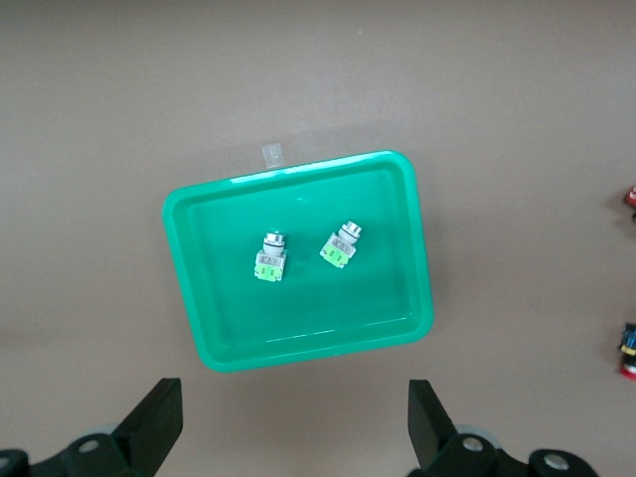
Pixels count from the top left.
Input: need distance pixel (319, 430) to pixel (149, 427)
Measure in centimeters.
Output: Around 53.0 centimeters, point to point.
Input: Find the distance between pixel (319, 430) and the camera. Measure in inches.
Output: 23.4 inches.
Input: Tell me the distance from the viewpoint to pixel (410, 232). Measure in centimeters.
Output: About 50.9 centimeters from the camera.
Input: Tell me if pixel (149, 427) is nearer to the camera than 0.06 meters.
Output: nope
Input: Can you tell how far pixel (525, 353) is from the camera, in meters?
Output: Around 0.569 meters.
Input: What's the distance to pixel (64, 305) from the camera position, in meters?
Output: Its depth is about 0.560 meters.
